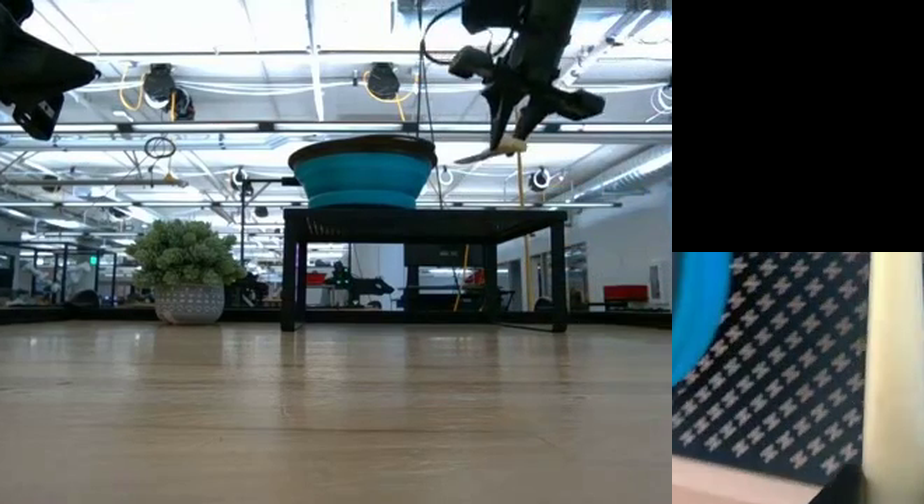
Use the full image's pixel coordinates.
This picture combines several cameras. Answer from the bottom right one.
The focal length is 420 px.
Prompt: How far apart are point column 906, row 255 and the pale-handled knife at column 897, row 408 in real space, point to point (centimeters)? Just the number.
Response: 3.9

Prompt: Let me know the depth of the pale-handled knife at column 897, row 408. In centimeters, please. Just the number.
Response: 10.0

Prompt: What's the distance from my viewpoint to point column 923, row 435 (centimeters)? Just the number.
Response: 10.0

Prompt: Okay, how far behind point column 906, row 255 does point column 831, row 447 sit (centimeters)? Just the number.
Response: 8.9

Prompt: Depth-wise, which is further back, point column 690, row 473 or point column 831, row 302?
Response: point column 690, row 473

